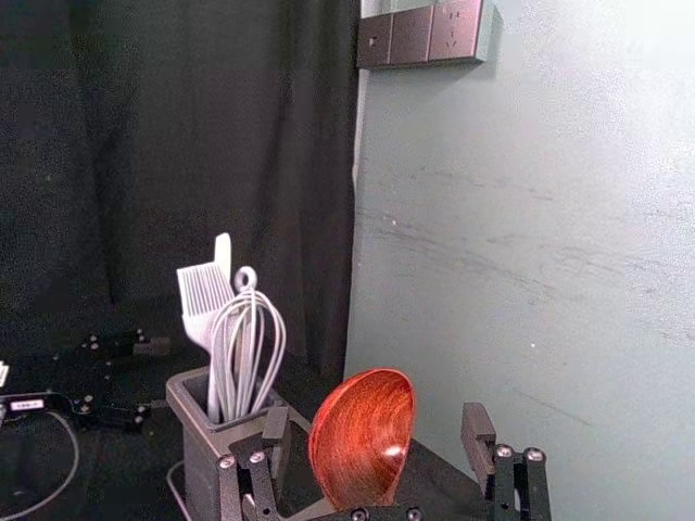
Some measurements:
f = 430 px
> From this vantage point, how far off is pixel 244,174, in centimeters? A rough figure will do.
85 centimeters
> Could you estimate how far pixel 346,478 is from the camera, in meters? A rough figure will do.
0.20 meters
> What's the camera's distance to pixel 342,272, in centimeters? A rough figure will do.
95 centimeters
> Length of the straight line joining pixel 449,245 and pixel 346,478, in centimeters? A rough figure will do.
63 centimeters
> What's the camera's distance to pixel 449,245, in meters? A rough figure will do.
0.79 meters
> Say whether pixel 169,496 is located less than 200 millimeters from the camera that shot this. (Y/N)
N
